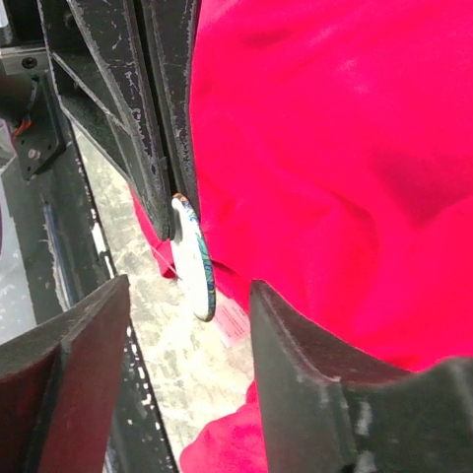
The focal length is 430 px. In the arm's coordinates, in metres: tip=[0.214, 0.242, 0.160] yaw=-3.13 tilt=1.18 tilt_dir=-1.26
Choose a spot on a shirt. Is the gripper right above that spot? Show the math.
Shirt: at (420, 147)
Spot straight below the gripper: (332, 304)
Gap right in the picture ≈ 0.058 m
Gap up in the picture ≈ 0.089 m
Picture right, in the arm's axes = (cos(yaw), sin(yaw)) = (cos(-3.13), sin(-3.13)) = (-1.000, -0.012)
Picture up, in the arm's axes = (-sin(yaw), cos(yaw)) = (0.012, -1.000)
Move = gap right * picture right + gap up * picture up = 0.058 * (-1.000, -0.012) + 0.089 * (0.012, -1.000) = (-0.057, -0.090) m
Goal = tip + move = (0.214, 0.242) + (-0.057, -0.090) = (0.157, 0.152) m
Distance to move = sqrt((-0.057)^2 + (-0.090)^2) = 0.107 m
Lined up (within 0.02 m)? 0.107 >= 0.02, so no
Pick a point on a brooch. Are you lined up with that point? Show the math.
Brooch: at (191, 258)
Spot straight below the gripper: (332, 304)
Gap right in the picture ≈ 0.009 m (as if seen from straight overhead; perspective puts the point's pixel left of the landing spot)
Gap up in the picture ≈ 0.009 m
Picture right, in the arm's axes = (cos(yaw), sin(yaw)) = (cos(-3.13), sin(-3.13)) = (-1.000, -0.012)
Picture up, in the arm's axes = (-sin(yaw), cos(yaw)) = (0.012, -1.000)
Move = gap right * picture right + gap up * picture up = 0.009 * (-1.000, -0.012) + 0.009 * (0.012, -1.000) = (-0.009, -0.009) m
Goal = tip + move = (0.214, 0.242) + (-0.009, -0.009) = (0.205, 0.233) m
Distance to move = sqrt((-0.009)^2 + (-0.009)^2) = 0.013 m
Lined up (within 0.02 m)? 0.013 < 0.02, so yes
